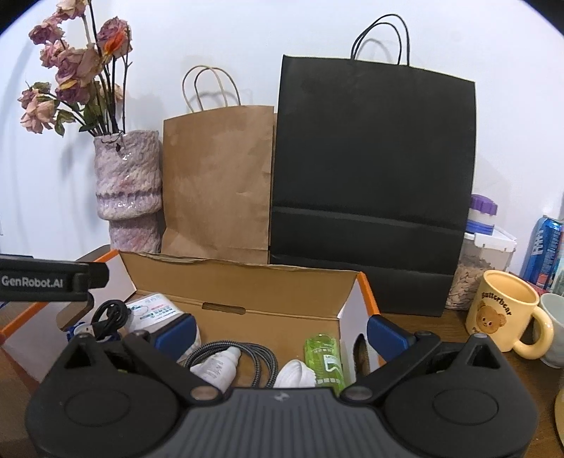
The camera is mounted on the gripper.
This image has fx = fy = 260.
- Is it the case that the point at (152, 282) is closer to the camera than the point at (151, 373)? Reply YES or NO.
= NO.
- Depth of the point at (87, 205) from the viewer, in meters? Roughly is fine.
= 0.54
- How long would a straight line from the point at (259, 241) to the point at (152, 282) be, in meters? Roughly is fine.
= 0.17
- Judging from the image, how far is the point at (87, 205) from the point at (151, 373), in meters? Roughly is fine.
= 0.70
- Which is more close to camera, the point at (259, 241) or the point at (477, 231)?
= point at (477, 231)
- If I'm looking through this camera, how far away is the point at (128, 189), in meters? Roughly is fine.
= 0.37
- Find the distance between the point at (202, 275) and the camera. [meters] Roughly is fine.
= 0.32
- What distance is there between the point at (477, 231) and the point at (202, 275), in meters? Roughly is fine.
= 0.37
